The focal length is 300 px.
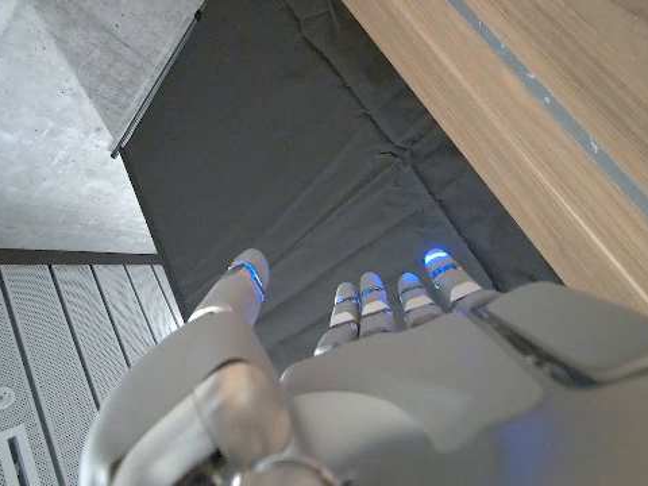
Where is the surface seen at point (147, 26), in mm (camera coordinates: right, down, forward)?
(-531, -596, 877)

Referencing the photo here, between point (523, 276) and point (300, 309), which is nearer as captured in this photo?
point (523, 276)

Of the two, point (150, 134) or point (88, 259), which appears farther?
point (88, 259)

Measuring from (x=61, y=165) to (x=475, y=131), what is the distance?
1.333 metres

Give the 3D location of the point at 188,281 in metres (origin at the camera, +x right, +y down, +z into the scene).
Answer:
(-0.433, 0.113, 0.906)

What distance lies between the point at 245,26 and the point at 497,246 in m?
0.827

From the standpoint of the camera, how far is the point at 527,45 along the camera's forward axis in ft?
0.856

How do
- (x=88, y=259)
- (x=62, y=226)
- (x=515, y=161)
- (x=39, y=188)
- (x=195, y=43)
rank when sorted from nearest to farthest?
(x=515, y=161) → (x=195, y=43) → (x=39, y=188) → (x=62, y=226) → (x=88, y=259)

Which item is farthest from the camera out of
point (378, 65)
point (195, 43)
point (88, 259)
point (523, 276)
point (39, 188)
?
point (88, 259)

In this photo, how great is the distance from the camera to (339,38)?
71.8cm

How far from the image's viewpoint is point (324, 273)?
736 millimetres

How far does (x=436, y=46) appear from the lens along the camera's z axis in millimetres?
392

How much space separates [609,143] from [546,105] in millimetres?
57

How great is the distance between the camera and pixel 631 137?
229 millimetres

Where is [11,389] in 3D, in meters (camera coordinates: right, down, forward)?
(-1.132, 0.487, 0.955)

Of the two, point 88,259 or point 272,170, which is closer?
point 272,170

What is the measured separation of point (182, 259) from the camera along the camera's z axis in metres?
0.920

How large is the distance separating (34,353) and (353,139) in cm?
141.4

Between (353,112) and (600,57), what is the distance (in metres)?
0.527

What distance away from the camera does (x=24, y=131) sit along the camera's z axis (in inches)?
34.54

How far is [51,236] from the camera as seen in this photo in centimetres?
126.3

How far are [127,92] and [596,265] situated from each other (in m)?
1.261

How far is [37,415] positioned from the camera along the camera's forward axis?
38.69 inches
